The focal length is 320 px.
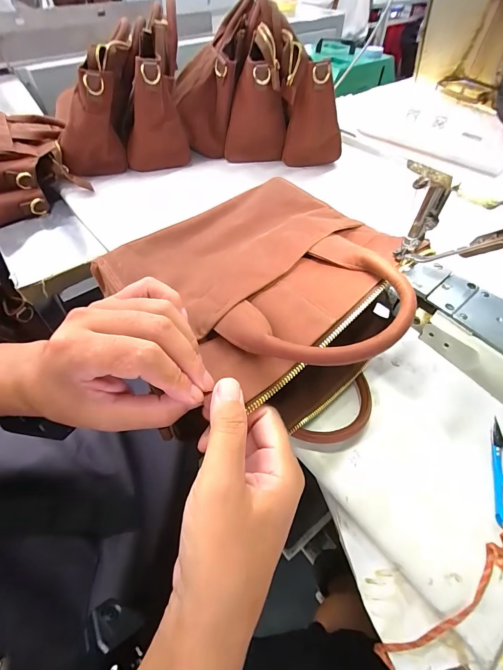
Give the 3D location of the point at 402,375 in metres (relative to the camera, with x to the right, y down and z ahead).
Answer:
(0.166, 0.044, 0.357)

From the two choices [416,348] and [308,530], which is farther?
[308,530]

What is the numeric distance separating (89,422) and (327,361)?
160mm

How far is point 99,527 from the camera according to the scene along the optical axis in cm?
35.1

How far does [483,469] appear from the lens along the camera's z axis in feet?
0.974

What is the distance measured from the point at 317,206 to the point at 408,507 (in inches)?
11.46

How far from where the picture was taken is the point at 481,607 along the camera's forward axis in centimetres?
24.5

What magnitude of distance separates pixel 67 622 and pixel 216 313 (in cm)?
28.8

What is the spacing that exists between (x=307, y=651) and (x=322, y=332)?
1.272 feet

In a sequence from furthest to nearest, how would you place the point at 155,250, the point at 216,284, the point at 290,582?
the point at 290,582 > the point at 155,250 > the point at 216,284

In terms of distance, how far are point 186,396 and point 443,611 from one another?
0.816 ft

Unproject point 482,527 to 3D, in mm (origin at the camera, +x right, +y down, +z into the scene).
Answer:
(187, 155, 265)

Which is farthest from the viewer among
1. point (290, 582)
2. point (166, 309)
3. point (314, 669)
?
point (290, 582)

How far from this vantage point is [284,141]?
62.6 cm

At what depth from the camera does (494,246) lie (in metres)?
0.198

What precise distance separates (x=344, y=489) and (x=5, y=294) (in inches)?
25.66

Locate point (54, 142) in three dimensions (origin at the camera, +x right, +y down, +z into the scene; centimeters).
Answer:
(-33.9, -33.3, 55.2)

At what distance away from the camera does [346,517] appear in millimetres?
301

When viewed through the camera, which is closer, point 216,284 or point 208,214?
point 216,284

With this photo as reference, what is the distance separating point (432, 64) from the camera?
0.510ft

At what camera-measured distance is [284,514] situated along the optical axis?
18.7cm

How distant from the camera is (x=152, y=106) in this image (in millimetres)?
524

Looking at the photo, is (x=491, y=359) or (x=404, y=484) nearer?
(x=491, y=359)
